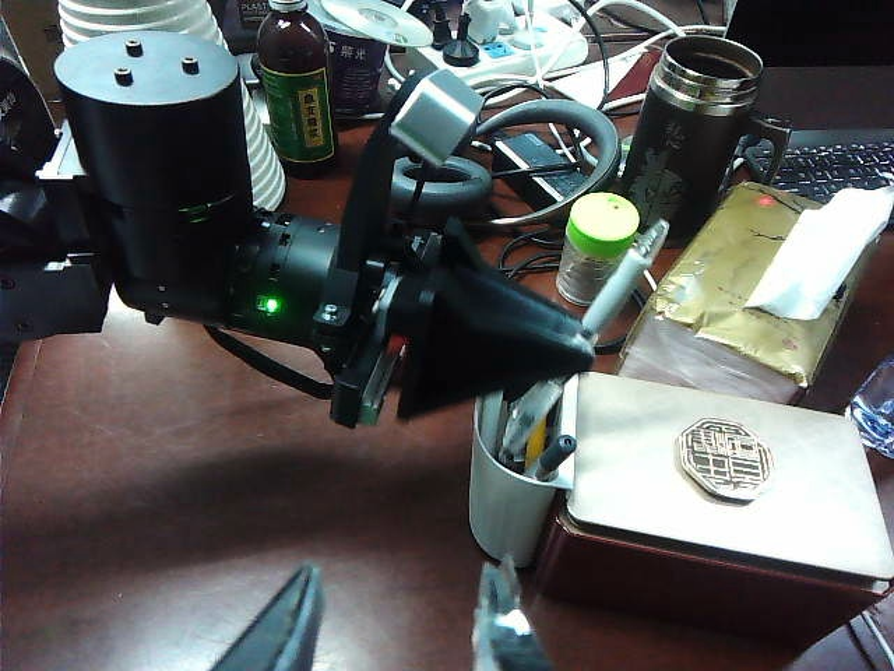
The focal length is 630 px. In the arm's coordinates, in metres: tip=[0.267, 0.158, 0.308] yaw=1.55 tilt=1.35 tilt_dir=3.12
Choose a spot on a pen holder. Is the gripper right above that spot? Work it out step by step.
Pen holder: pixel (510, 502)
Where the gripper would land: below the picture
Error right in the picture ≈ 0.038 m
Error up in the picture ≈ 0.129 m
Picture right, in the arm's axes = (cos(yaw), sin(yaw)) = (cos(1.55), sin(1.55)) = (0.021, 1.000)
Picture up, in the arm's axes = (-sin(yaw), cos(yaw)) = (-1.000, 0.021)
Move = error right × picture right + error up × picture up = 0.038 × (0.021, 1.000) + 0.129 × (-1.000, 0.021) = (-0.128, 0.041) m
Goal = tip + move = (0.267, 0.158) + (-0.128, 0.041) = (0.139, 0.199) m
Distance to move = √((-0.128)² + 0.041²) = 0.134 m
Lined up (within 0.02 m)? 0.134 ≥ 0.02, so no
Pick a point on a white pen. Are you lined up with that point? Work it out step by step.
White pen: pixel (541, 397)
Where the gripper would land: below the picture
Error right in the picture ≈ 0.049 m
Error up in the picture ≈ 0.154 m
Picture right, in the arm's axes = (cos(yaw), sin(yaw)) = (cos(1.55), sin(1.55)) = (0.021, 1.000)
Picture up, in the arm's axes = (-sin(yaw), cos(yaw)) = (-1.000, 0.021)
Move = error right × picture right + error up × picture up = 0.049 × (0.021, 1.000) + 0.154 × (-1.000, 0.021) = (-0.153, 0.052) m
Goal = tip + move = (0.267, 0.158) + (-0.153, 0.052) = (0.114, 0.210) m
Distance to move = √((-0.153)² + 0.052²) = 0.162 m
Lined up (within 0.02 m)? 0.162 ≥ 0.02, so no
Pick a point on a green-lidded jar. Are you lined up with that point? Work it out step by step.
Green-lidded jar: pixel (604, 220)
Where the gripper would land: below the picture
Error right in the picture ≈ 0.113 m
Error up in the picture ≈ 0.353 m
Picture right, in the arm's axes = (cos(yaw), sin(yaw)) = (cos(1.55), sin(1.55)) = (0.021, 1.000)
Picture up, in the arm's axes = (-sin(yaw), cos(yaw)) = (-1.000, 0.021)
Move = error right × picture right + error up × picture up = 0.113 × (0.021, 1.000) + 0.353 × (-1.000, 0.021) = (-0.351, 0.120) m
Goal = tip + move = (0.267, 0.158) + (-0.351, 0.120) = (-0.084, 0.278) m
Distance to move = √((-0.351)² + 0.120²) = 0.371 m
Lined up (within 0.02 m)? 0.371 ≥ 0.02, so no
